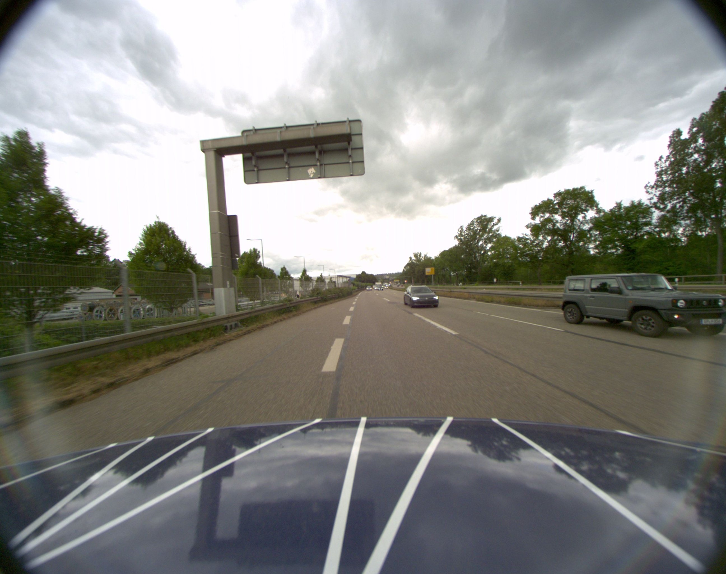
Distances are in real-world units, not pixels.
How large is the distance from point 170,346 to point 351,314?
9.79 m

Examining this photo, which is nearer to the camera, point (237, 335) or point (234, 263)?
point (237, 335)

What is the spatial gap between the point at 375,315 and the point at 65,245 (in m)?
11.0

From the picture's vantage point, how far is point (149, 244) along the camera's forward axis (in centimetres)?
1483

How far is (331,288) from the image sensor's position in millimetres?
29942

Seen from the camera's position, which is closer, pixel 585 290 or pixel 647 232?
pixel 585 290

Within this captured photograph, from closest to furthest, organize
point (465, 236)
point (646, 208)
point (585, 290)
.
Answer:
point (585, 290)
point (646, 208)
point (465, 236)

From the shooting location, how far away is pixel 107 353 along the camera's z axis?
4.81 metres

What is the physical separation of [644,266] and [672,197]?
768cm

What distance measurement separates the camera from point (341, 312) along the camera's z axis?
1623 centimetres

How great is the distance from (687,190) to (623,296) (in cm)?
2897

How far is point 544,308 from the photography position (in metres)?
10.1

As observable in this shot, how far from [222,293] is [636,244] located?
134 ft

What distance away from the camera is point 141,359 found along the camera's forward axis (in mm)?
5515

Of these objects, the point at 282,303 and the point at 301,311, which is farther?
the point at 301,311

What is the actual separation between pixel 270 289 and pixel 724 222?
45.7m

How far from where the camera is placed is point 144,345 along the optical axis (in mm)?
5558

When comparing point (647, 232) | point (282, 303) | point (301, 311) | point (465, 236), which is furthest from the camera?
point (465, 236)

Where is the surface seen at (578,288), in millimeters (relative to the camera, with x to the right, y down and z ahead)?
(7456, -33, 8885)

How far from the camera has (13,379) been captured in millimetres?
3501

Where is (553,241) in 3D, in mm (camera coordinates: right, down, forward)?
(27421, -7063, 37009)

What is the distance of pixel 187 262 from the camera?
15835 mm

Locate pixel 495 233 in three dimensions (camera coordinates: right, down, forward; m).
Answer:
(33.66, -14.51, 65.39)
